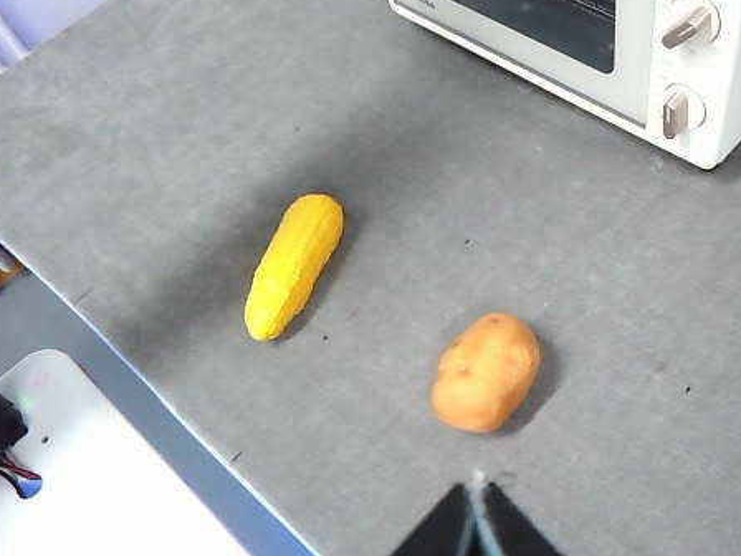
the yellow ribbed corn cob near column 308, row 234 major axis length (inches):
5.1
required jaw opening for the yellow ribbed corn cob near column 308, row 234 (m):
0.043
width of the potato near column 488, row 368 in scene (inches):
2.4
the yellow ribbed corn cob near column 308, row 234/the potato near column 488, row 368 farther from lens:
yellow ribbed corn cob
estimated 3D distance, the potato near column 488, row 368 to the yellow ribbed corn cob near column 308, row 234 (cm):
19.6
